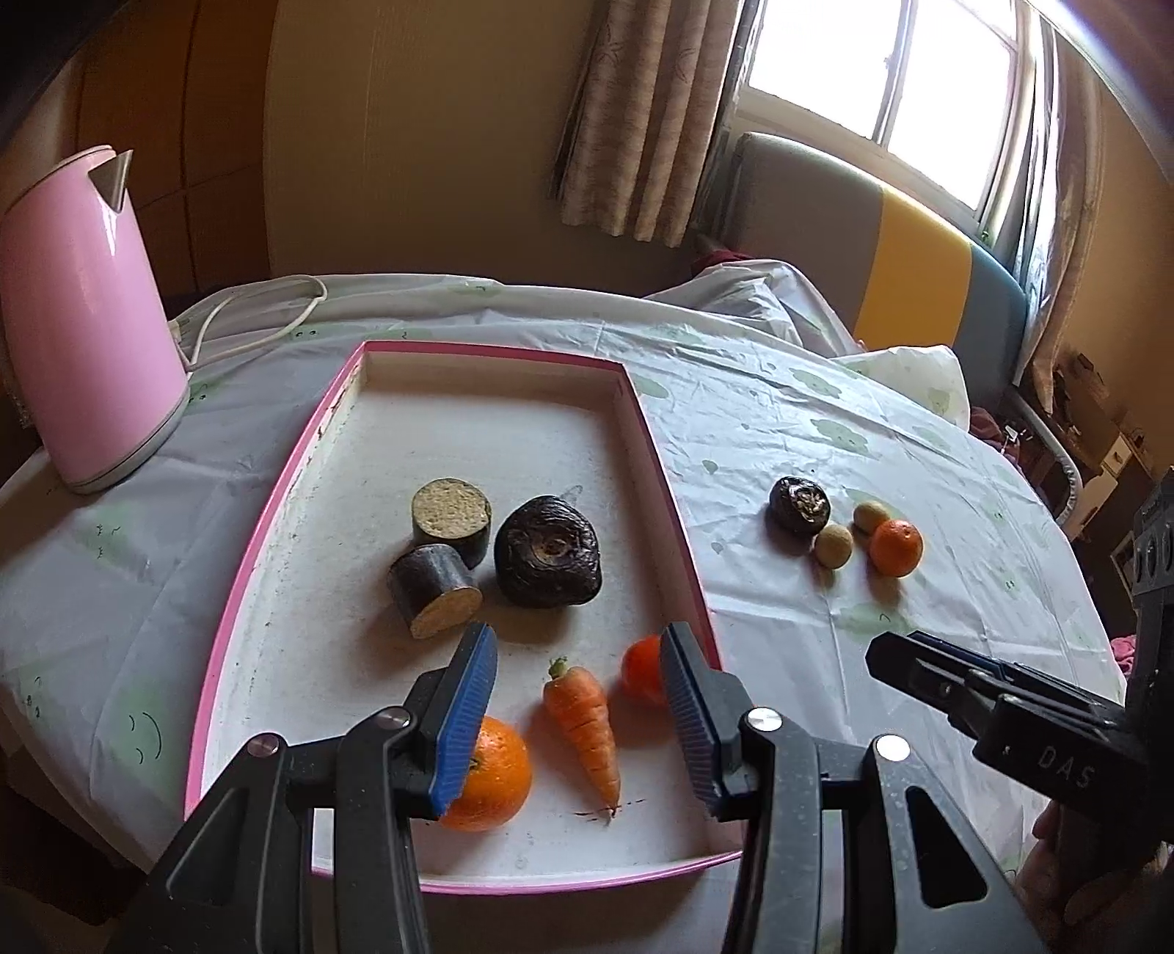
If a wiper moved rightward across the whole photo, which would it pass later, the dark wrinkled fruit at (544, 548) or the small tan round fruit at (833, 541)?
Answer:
The small tan round fruit
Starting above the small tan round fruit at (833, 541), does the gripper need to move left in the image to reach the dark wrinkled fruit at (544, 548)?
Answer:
Yes
